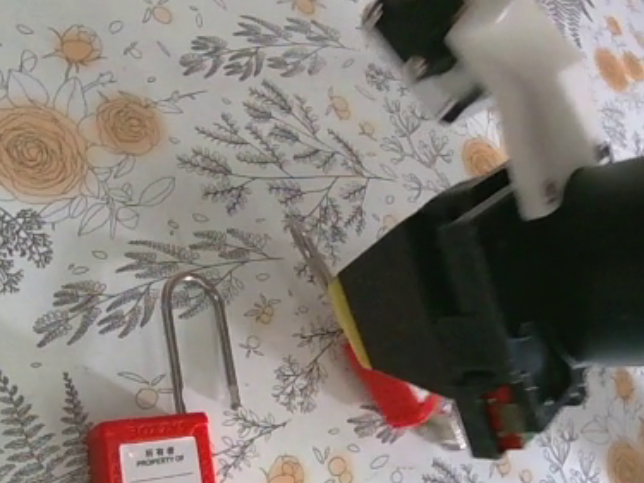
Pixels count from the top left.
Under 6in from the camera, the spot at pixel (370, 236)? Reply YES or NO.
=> NO
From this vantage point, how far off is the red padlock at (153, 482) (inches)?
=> 8.5in
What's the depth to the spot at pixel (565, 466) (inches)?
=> 14.0in
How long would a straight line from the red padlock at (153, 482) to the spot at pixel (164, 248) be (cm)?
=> 9.7cm
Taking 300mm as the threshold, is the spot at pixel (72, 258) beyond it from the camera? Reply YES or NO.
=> NO
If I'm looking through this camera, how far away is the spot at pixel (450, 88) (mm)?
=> 179mm
